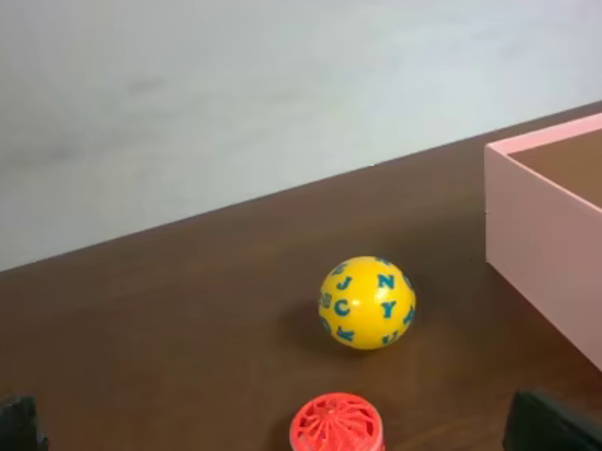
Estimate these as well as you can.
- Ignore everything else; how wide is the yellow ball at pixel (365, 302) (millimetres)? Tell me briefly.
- The yellow ball at pixel (365, 302) is roughly 64 millimetres across.
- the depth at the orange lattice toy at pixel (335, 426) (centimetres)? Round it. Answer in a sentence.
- From the lens, the orange lattice toy at pixel (335, 426) is about 27 centimetres away.
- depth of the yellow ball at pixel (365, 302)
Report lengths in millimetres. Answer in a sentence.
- The yellow ball at pixel (365, 302) appears at a camera distance of 318 millimetres.
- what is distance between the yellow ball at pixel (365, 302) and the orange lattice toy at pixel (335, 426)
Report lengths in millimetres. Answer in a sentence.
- Going straight from the yellow ball at pixel (365, 302) to the orange lattice toy at pixel (335, 426) covers 82 millimetres.
